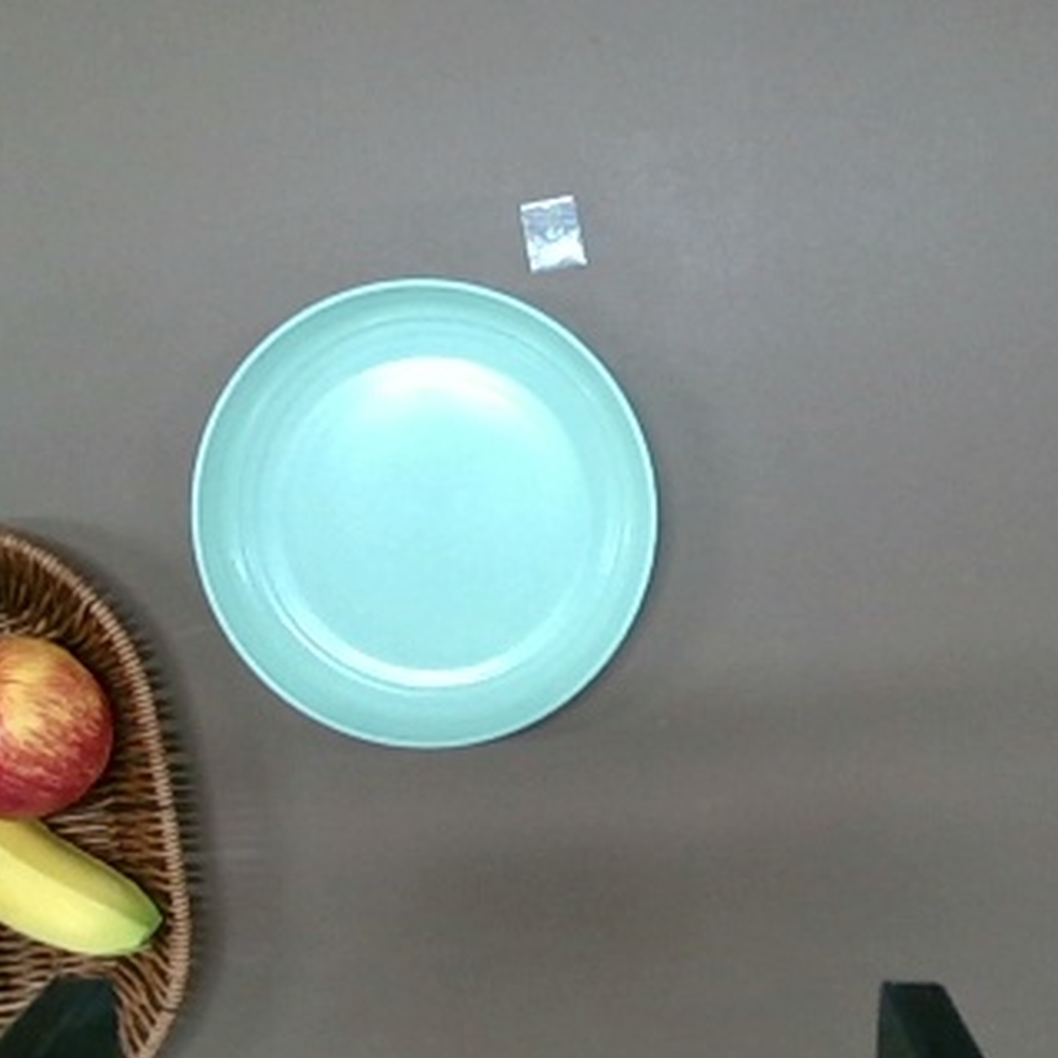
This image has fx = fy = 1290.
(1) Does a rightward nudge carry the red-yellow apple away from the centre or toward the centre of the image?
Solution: Toward the centre.
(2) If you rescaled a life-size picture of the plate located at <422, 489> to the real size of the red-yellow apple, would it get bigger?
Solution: No.
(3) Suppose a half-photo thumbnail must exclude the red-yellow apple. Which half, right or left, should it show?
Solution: Right.
